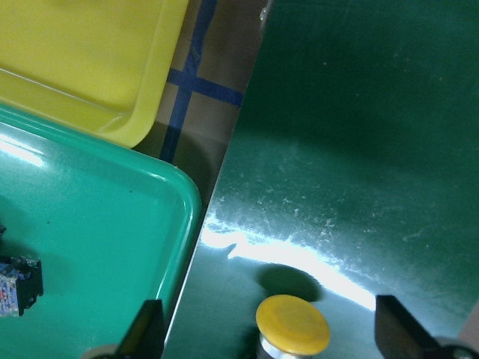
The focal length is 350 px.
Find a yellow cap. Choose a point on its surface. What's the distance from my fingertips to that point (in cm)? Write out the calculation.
Where the fingertips would meet: at (266, 304), depth ~ 16.0 cm
Yellow cap: at (293, 324), depth ~ 17.5 cm
Ahead = object depth - fingertip depth = 17.5 - 16.0 = 1.5 cm
Right of the fingertips ~ 1.5 cm
Down from the fingertips ~ 1.5 cm
Distance = sqrt(ahead**2 + right**2 + down**2) = sqrt(1.5**2 + 1.5**2 + 1.5**2) = 2.6 cm
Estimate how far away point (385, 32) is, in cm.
15.4
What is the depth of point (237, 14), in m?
0.223
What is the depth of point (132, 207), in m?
0.258
